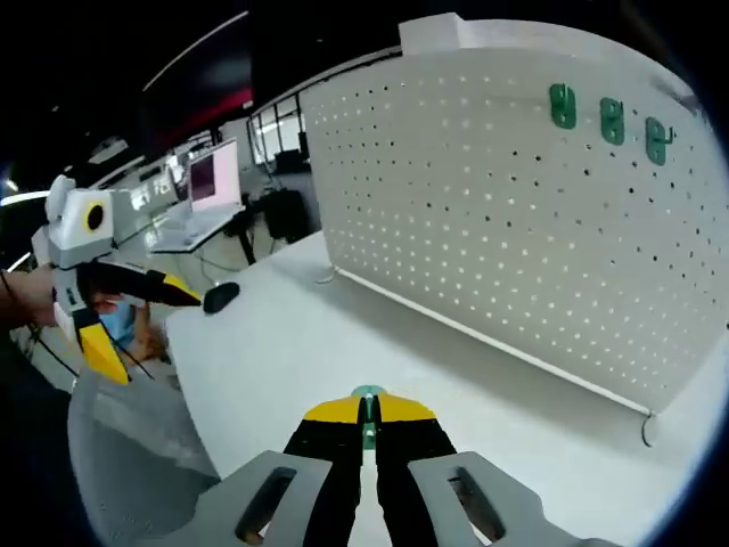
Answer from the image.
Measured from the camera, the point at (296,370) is thirty-two centimetres away.
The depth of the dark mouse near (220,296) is forty-five centimetres.
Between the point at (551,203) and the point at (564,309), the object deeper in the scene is the point at (564,309).
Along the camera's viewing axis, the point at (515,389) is twenty-five centimetres out.
